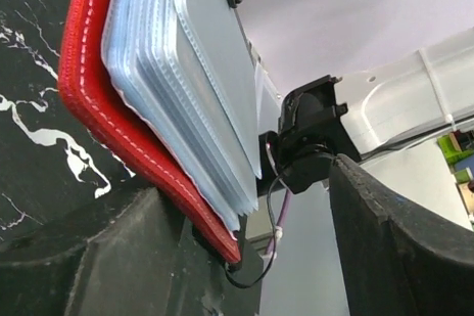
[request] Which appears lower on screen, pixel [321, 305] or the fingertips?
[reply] In the picture, pixel [321, 305] appears lower than the fingertips.
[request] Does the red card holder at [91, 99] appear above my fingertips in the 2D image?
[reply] Yes.
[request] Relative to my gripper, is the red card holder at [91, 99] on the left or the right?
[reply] The answer is left.
